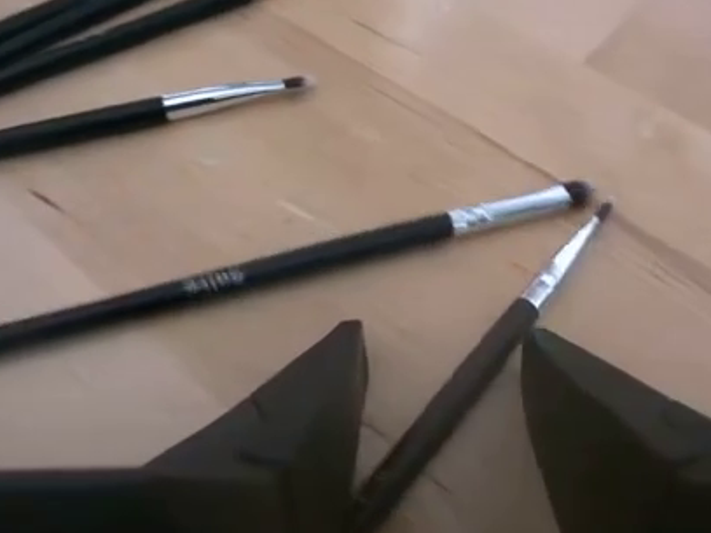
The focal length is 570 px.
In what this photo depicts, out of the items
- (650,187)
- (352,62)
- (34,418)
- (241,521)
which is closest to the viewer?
(241,521)

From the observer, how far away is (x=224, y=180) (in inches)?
5.05

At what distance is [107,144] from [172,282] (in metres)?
0.044

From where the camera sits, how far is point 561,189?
123 millimetres

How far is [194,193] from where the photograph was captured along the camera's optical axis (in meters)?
0.127

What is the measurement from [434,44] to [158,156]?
0.255 feet

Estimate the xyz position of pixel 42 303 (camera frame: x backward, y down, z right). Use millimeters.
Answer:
(-113, 7, -60)

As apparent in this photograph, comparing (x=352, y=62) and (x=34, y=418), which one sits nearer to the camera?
(x=34, y=418)

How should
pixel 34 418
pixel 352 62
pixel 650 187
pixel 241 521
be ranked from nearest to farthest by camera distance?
pixel 241 521
pixel 34 418
pixel 650 187
pixel 352 62

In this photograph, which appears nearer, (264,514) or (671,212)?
(264,514)

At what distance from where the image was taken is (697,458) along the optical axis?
0.058 m

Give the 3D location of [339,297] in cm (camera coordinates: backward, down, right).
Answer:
(-11.3, 0.6, -0.3)

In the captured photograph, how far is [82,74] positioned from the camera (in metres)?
0.146

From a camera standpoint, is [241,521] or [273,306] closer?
[241,521]

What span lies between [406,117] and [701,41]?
9.2 cm

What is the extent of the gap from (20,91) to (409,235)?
10.4cm

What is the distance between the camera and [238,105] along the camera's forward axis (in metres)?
0.140

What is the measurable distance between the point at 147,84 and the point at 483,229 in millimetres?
91

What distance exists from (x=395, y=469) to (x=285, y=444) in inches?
1.51

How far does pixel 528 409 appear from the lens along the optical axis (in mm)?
100

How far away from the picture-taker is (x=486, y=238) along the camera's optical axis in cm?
12.0

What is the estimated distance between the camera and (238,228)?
0.399 ft

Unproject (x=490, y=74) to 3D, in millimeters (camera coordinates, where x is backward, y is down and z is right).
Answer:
(-146, -51, 36)
